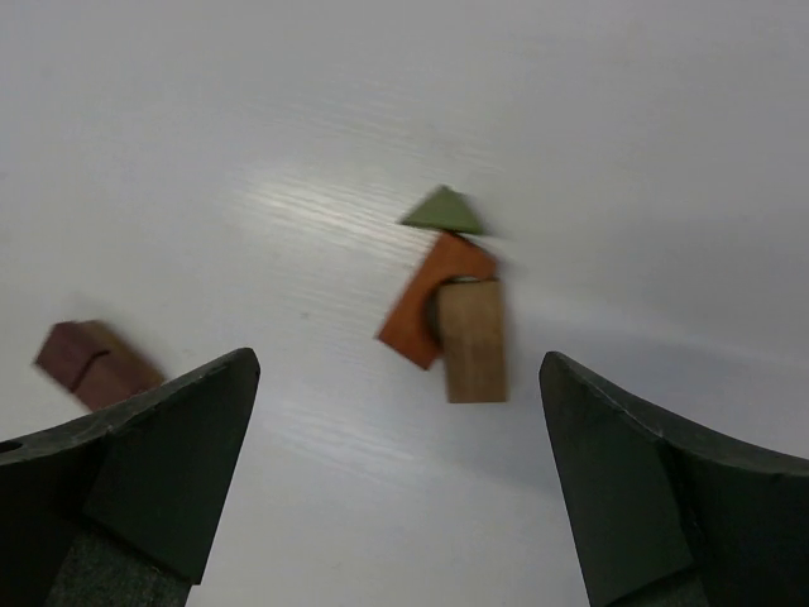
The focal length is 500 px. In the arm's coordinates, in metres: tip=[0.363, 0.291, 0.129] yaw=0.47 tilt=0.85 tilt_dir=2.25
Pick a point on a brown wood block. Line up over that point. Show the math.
Brown wood block: at (470, 306)
Spot straight below the gripper: (450, 330)
Error right in the picture ≈ 0.009 m
Error up in the picture ≈ 0.011 m
Picture right, in the arm's axes = (cos(yaw), sin(yaw)) = (cos(0.47), sin(0.47)) = (0.892, 0.453)
Picture up, in the arm's axes = (-sin(yaw), cos(yaw)) = (-0.453, 0.892)
Move = error right × picture right + error up × picture up = 0.009 × (0.892, 0.453) + 0.011 × (-0.453, 0.892) = (0.003, 0.014) m
Target = tip + move = (0.363, 0.291) + (0.003, 0.014) = (0.366, 0.305) m
Length of the move = √(0.003² + 0.014²) = 0.014 m
Lined up to begin with (within 0.02 m)? 0.014 < 0.02, so yes
